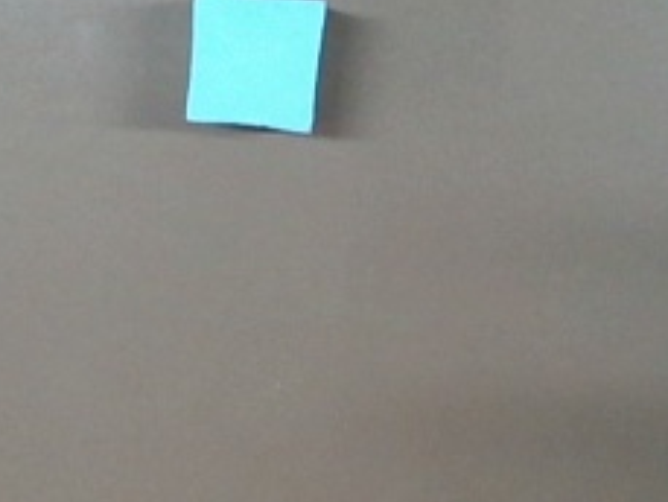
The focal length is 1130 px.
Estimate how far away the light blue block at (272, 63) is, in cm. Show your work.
Actual size ≈ 5.7 cm
Edges: (195, 56), (317, 67)
Size in the image = √((317 - 195)² + (67 - 56)²) = 122 px
Distance from the camera = focal length · actual size / size in the image = 1130 · 5.7 / 122 = 52.8 cm
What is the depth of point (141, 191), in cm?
59.4
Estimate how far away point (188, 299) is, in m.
0.605
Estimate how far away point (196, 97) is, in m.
0.533
